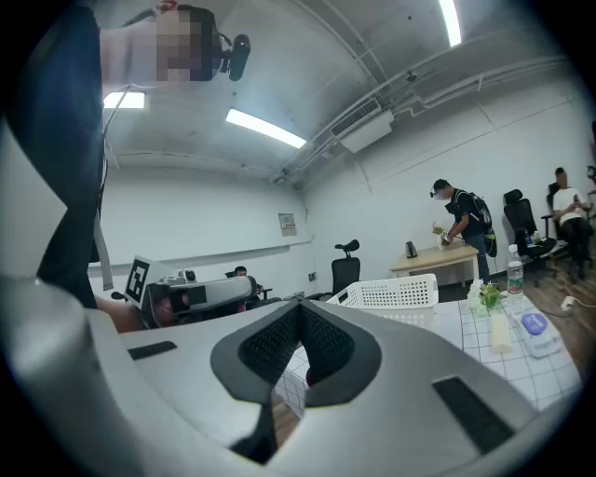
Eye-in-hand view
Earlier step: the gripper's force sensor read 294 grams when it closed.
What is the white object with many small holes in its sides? It is a plastic basket.
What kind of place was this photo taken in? An indoor room with white walls
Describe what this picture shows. A wide-angle view past a gripper's dark jaws shows a table with a basket, a bottle and other small items, with several people, office chairs and a wooden table in the room around it.
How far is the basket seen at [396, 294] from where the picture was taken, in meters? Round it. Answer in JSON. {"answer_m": 0.5}
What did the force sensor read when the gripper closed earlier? 294 grams
